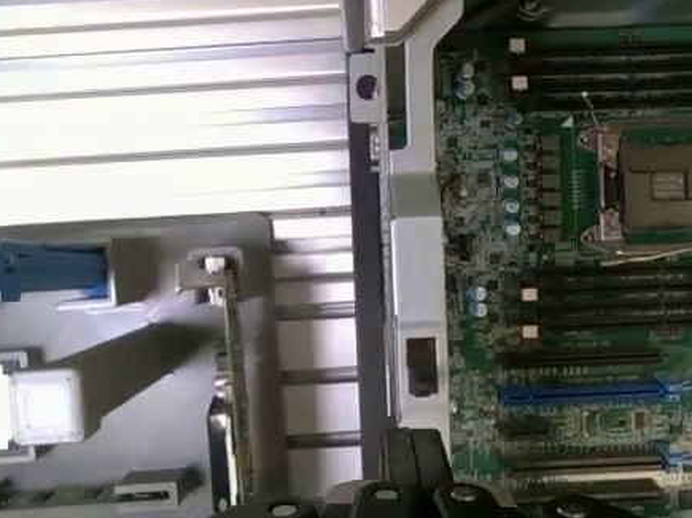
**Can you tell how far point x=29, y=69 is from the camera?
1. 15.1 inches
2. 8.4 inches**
1.

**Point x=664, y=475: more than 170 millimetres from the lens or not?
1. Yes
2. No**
1.

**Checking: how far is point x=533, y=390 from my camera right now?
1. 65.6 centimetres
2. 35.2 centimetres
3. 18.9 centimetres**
2.

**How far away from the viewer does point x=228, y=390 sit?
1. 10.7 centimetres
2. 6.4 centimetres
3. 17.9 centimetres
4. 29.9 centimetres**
4.

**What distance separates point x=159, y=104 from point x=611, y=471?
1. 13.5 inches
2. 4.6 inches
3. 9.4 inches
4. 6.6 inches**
1.

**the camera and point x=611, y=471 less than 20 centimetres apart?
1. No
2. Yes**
1.

